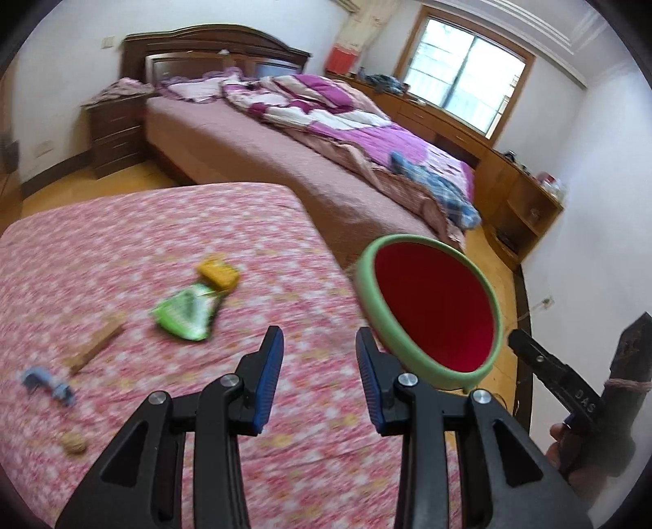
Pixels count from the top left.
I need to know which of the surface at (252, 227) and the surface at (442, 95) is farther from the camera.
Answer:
The surface at (442, 95), by depth.
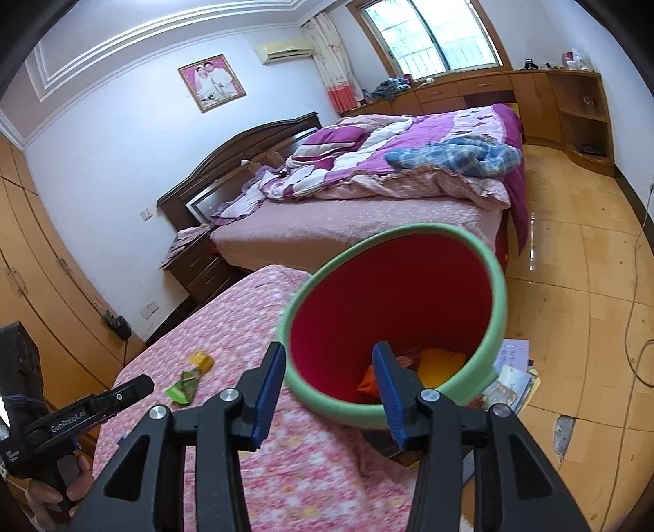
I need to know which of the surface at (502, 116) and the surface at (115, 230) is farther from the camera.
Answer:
The surface at (115, 230), by depth.
